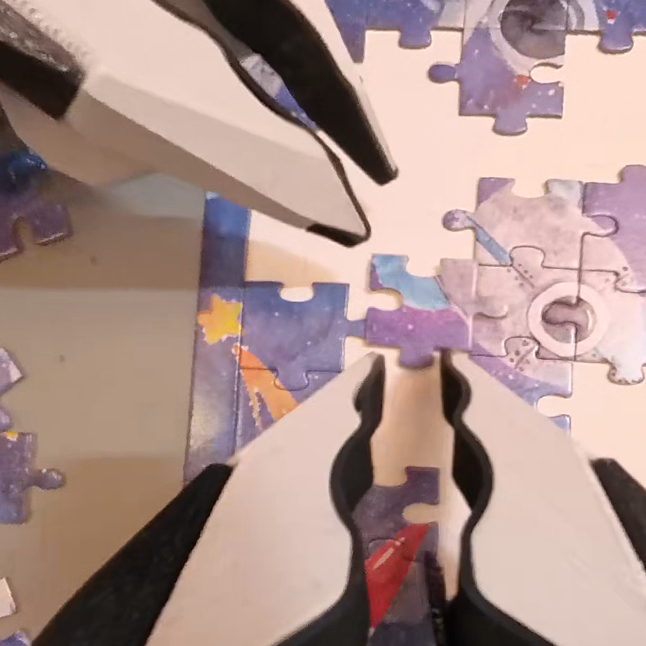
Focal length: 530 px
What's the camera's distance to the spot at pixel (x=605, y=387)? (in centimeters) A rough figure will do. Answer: Looking through the camera, the spot at pixel (x=605, y=387) is about 14 centimeters away.
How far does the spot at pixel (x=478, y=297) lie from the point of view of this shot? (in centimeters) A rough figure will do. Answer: The distance from the camera to the spot at pixel (x=478, y=297) is 16 centimeters.
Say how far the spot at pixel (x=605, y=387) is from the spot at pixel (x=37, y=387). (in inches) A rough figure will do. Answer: The spot at pixel (x=37, y=387) lies at a distance from the spot at pixel (x=605, y=387) of about 7 inches.
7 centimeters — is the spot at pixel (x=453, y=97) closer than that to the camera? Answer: no
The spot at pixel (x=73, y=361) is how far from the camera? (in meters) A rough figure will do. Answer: The distance from the camera to the spot at pixel (x=73, y=361) is 0.18 meters.
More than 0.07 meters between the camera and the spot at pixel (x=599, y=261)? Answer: yes
